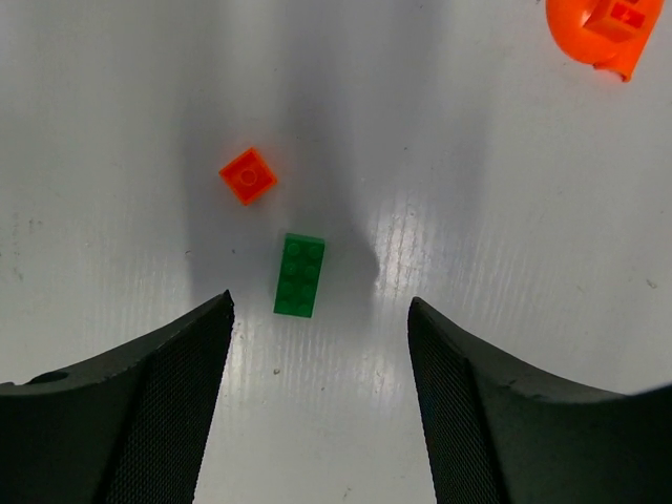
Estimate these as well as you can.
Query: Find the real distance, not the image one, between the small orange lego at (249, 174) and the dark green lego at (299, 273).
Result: 0.043m.
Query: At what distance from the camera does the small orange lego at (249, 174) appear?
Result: 0.155m.
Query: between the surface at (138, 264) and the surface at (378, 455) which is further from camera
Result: The surface at (378, 455).
